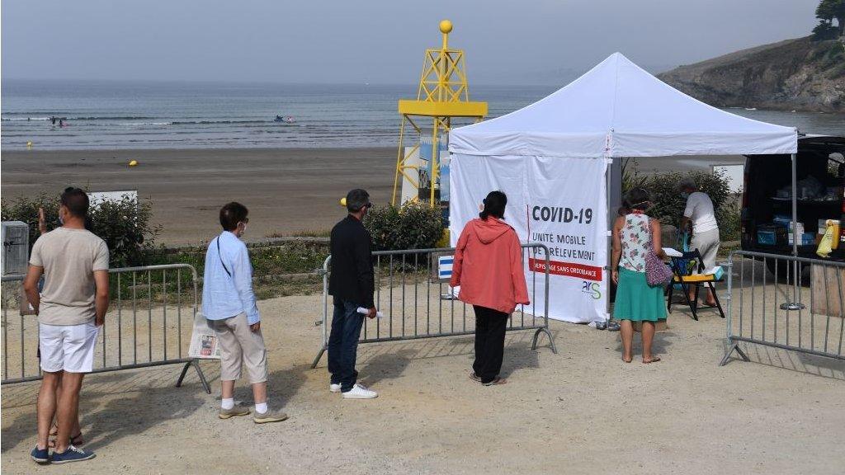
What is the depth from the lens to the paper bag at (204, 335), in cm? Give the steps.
Edges: (200, 312), (200, 359)
Real size across the line of sight ≈ 35.1 cm
Size in the image = 359 - 312 = 47 px
Focal length ≈ 970 px
Distance = focal length · real size / size in the image = 970 · 35.1 / 47 = 724.4 cm
